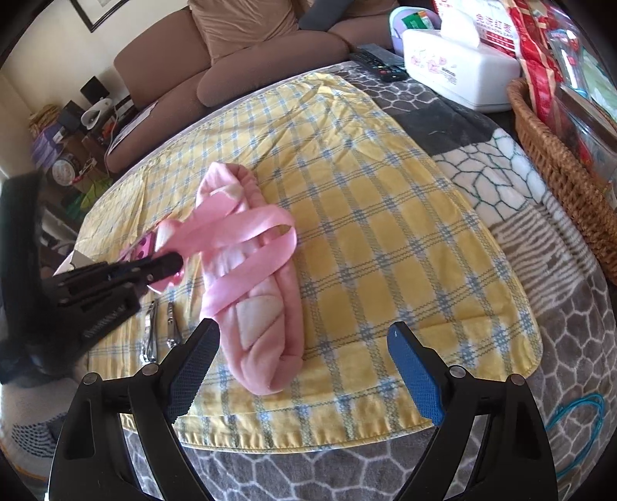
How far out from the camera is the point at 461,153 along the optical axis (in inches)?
7.47

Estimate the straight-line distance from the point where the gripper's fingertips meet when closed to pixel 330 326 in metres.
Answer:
0.037

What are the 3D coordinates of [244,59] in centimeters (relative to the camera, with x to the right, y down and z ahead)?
(-24.0, -80.3, 70.0)

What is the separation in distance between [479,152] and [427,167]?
0.074 meters

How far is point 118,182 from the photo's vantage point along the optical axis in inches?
18.72

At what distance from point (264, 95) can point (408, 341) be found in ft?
1.560

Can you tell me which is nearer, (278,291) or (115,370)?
(278,291)

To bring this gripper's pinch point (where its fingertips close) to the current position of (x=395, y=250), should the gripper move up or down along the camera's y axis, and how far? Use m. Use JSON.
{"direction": "up", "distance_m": 0.040}

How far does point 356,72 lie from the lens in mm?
341

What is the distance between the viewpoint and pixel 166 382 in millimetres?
61

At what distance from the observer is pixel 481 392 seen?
0.051 m

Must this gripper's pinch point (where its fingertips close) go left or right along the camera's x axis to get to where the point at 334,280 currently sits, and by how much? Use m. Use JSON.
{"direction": "right", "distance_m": 0.022}

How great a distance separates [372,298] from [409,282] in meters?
0.029

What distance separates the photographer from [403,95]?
265mm

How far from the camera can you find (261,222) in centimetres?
18.6

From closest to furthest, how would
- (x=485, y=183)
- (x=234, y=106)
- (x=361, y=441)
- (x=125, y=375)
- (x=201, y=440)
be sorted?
(x=361, y=441), (x=201, y=440), (x=485, y=183), (x=125, y=375), (x=234, y=106)

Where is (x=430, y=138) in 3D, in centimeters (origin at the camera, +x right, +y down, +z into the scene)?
(14.0, -12.9, 21.1)

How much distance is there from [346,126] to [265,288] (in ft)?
0.701

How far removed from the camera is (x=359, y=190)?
20.5 cm

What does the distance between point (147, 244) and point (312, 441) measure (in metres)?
0.287

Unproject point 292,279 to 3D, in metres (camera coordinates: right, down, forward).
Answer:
(-0.008, 0.017, 0.176)

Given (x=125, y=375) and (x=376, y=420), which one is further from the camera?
(x=125, y=375)

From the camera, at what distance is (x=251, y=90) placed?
0.755 meters

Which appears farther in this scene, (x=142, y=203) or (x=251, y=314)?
(x=142, y=203)

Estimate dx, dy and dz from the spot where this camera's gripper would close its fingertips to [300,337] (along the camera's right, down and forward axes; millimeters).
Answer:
(-2, 18, 23)

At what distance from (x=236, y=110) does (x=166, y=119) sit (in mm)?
650

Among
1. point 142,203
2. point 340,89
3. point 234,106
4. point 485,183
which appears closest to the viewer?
point 485,183
